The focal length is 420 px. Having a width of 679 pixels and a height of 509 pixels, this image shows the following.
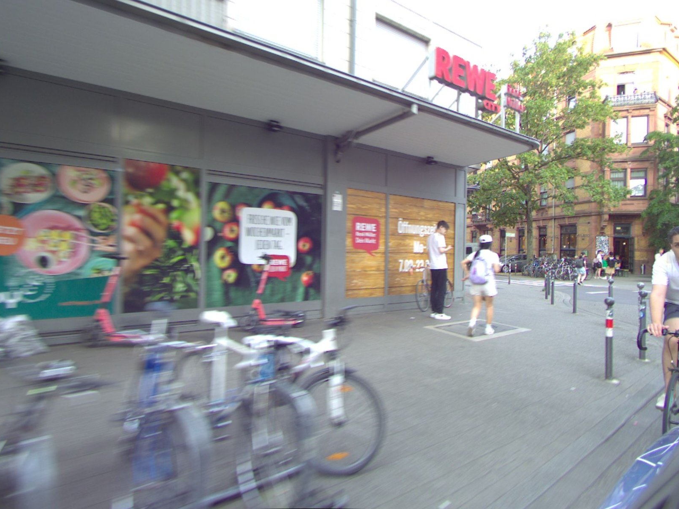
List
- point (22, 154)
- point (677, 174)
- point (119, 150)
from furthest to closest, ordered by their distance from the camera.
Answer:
point (677, 174) > point (119, 150) > point (22, 154)

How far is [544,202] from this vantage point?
38232mm

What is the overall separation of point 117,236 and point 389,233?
539 cm

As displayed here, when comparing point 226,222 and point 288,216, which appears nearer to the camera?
point 226,222

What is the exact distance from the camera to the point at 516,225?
114 feet

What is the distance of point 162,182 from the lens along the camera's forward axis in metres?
6.10

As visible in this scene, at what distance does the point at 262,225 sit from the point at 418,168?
13.8ft

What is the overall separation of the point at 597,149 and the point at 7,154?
3344 centimetres

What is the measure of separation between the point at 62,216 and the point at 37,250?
0.52 meters

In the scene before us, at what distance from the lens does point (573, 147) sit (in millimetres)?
28681

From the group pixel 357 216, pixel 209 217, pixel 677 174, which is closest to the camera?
pixel 209 217

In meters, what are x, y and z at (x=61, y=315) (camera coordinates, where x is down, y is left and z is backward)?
(0.77, 3.66, -5.33)

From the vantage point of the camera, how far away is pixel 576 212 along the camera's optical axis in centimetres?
3444

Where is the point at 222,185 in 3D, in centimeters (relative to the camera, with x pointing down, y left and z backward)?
(-107, 190, -670)

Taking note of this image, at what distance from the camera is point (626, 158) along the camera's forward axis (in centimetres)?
3113

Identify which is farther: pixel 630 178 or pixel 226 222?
pixel 630 178

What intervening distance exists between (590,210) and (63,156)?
3582 cm

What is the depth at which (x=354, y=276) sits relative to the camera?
857cm

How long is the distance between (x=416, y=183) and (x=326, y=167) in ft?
8.45

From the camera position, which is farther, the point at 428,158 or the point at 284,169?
the point at 428,158

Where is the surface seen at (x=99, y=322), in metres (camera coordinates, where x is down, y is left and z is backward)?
(0.85, 3.16, -5.35)

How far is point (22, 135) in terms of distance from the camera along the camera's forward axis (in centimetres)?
501

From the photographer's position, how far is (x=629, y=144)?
27.1 metres
